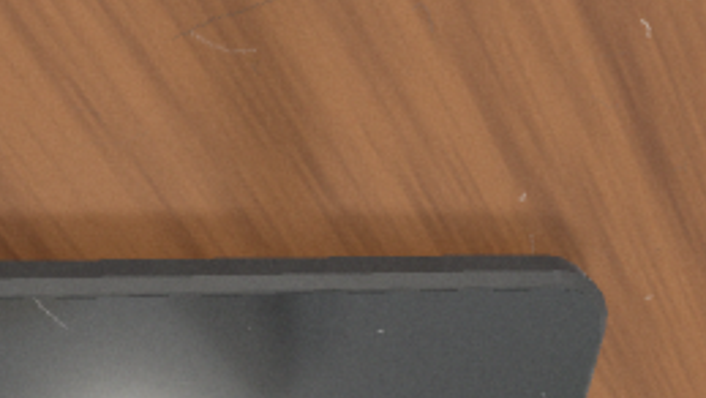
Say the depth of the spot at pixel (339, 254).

162 millimeters.

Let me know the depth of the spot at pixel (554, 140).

165 millimeters.

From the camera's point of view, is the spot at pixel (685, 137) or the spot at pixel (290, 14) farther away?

The spot at pixel (685, 137).

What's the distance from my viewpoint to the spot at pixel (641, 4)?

160 millimeters.

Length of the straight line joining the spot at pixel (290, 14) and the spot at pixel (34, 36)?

31 millimeters.

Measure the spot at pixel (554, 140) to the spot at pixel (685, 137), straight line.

20 millimeters.

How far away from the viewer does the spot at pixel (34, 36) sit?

136 millimeters.

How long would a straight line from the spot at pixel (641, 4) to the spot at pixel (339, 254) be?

51 millimeters.

